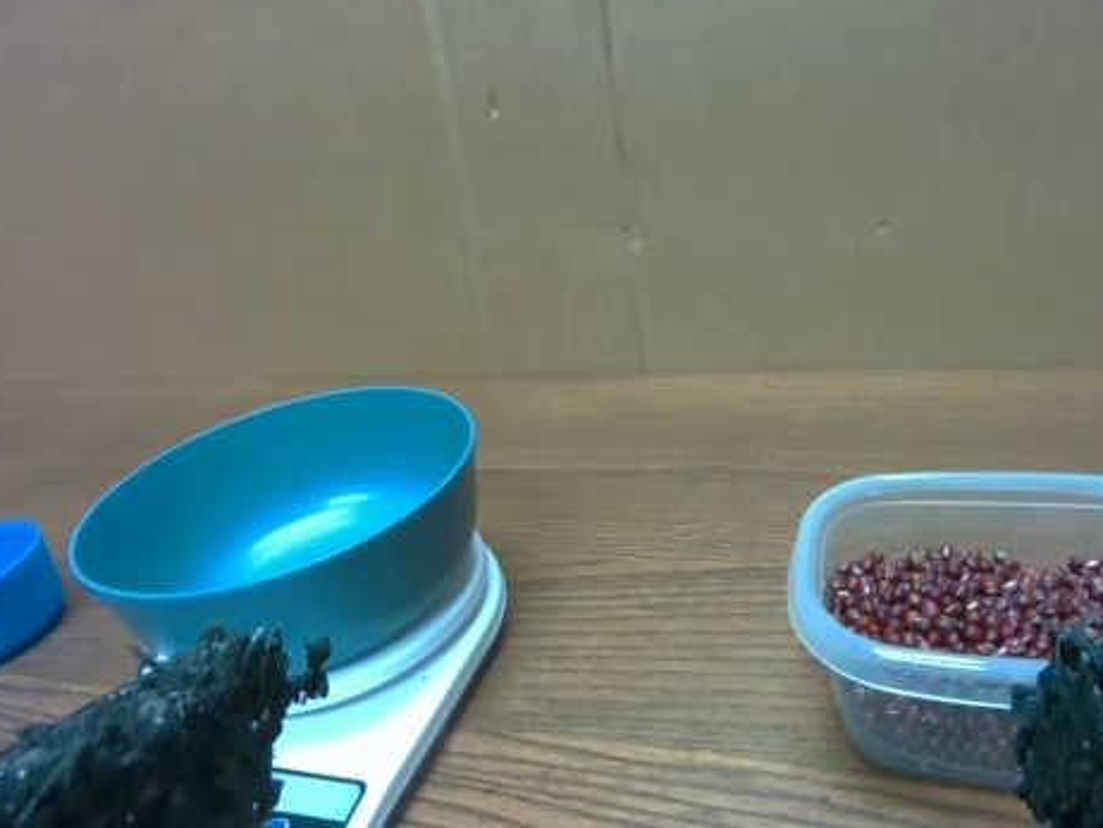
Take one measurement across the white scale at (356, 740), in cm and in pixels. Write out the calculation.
True size ≈ 4.7 cm
Edge pixels: (346, 666), (445, 723)
Size in pixels = √((445 − 346)² + (723 − 666)²) = 114 px
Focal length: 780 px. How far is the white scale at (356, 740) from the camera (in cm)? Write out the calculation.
Depth = focal length × true size / size in pixels = 780 × 4.7 / 114 = 32.2 cm
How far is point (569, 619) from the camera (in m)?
0.386
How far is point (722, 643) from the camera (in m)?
0.360
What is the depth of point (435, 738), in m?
0.327
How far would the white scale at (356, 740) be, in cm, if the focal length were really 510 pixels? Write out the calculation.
Depth = focal length × true size / size in pixels = 510 × 4.7 / 114 = 21.0 cm
